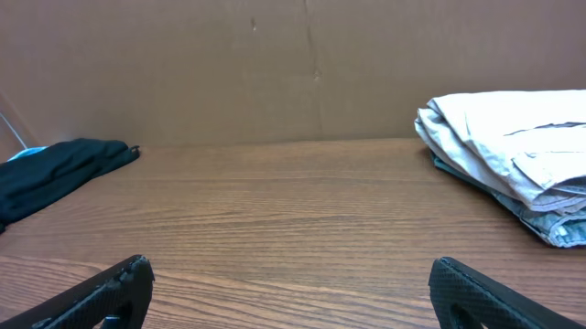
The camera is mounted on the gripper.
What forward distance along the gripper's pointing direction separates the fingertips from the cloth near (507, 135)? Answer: The forward distance from the fingertips along the gripper's axis to the cloth near (507, 135) is 10.0 inches.
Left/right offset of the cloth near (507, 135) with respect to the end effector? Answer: Compared with the fingertips, the cloth near (507, 135) sits off to the side by 9.8 inches right.
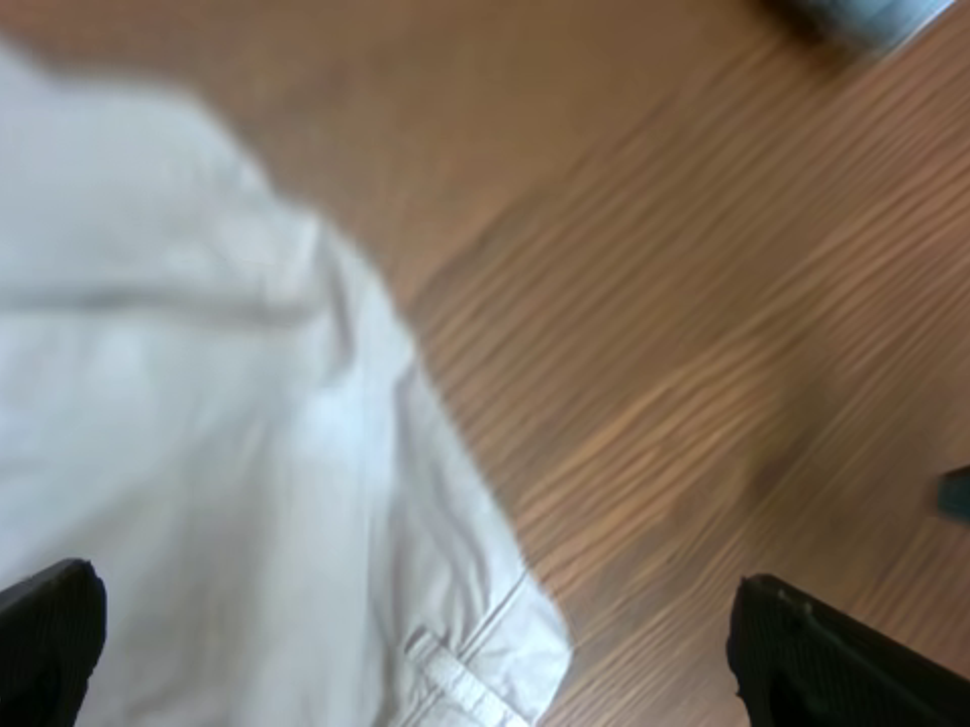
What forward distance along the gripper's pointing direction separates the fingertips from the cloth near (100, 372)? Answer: The forward distance from the fingertips along the gripper's axis to the cloth is 6.6 inches.
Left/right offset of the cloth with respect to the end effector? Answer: Compared with the fingertips, the cloth sits off to the side by 5.2 inches left.
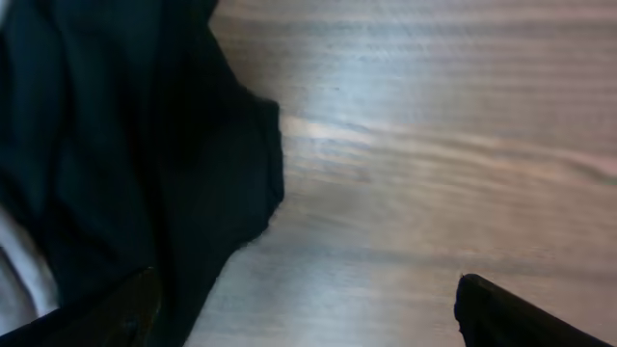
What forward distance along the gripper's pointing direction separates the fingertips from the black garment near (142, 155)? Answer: The forward distance from the fingertips along the gripper's axis to the black garment near (142, 155) is 2.6 inches.
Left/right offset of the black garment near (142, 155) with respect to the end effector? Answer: Compared with the fingertips, the black garment near (142, 155) sits off to the side by 3.1 inches left.
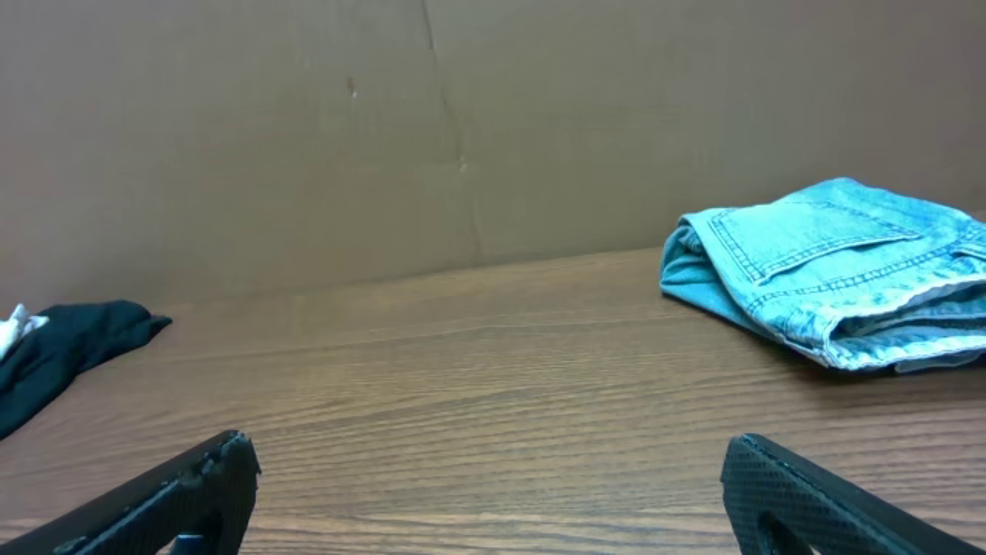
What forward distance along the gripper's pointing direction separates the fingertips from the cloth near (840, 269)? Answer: The forward distance from the fingertips along the gripper's axis to the cloth near (840, 269) is 11.0 inches.
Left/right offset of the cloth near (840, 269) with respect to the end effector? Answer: Compared with the fingertips, the cloth near (840, 269) sits off to the side by 10.6 inches right.
